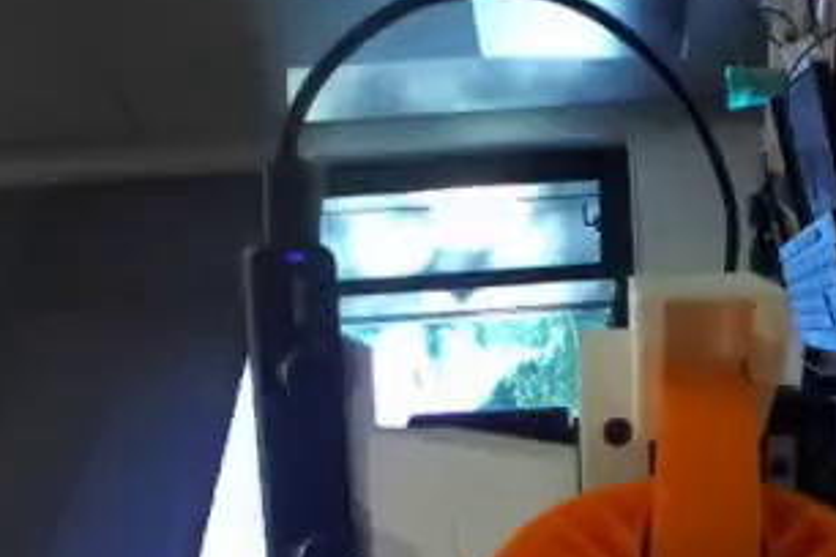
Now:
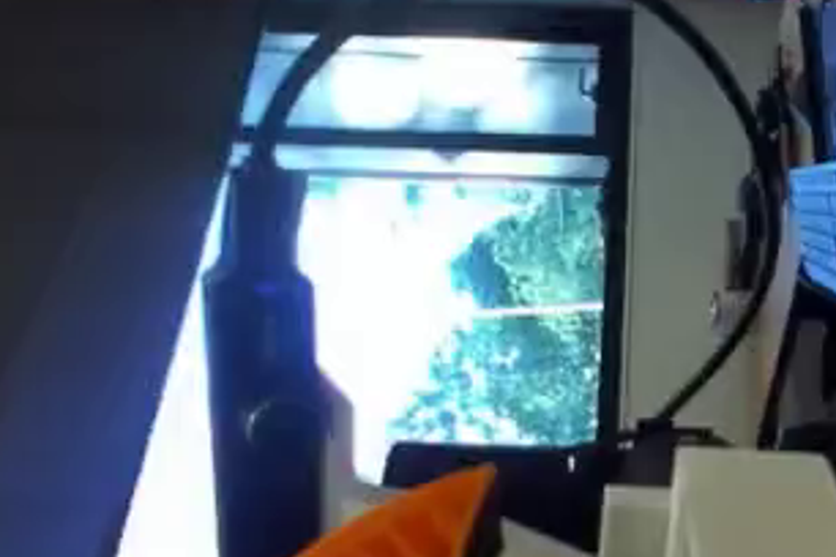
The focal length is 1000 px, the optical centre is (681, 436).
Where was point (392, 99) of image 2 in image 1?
[406, 249]
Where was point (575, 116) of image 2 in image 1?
[580, 246]
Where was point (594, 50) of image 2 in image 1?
[594, 185]
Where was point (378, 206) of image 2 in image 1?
[401, 356]
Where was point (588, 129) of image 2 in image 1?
[594, 257]
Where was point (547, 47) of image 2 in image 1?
[549, 187]
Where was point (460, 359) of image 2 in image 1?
hidden
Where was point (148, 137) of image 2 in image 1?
[182, 307]
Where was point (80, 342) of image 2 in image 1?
[124, 503]
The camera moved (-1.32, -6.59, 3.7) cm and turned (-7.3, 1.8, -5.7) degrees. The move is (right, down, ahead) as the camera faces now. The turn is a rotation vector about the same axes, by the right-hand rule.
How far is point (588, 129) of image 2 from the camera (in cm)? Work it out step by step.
In image 1: (594, 257)
Lens distortion: small
With the camera's turn undone = (594, 257) rotated by (7.3, -1.8, 5.7) degrees = (584, 111)
Shift in y = 111 - 129 = -18 px
Pixels from centre = 111 - 436 = -325 px
Depth = (focal length × move down - pixels from centre × move ahead) / shift = (1000 × (-6.59) - (-325) × 3.7) / (-18) = (-6590 - (-1202.5)) / (-18) = -5387.5 / (-18) = 299.3 cm
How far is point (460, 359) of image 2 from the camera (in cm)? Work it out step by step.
In image 1: hidden, so can't triangulate
Depth by eye ≈ 287.7 cm
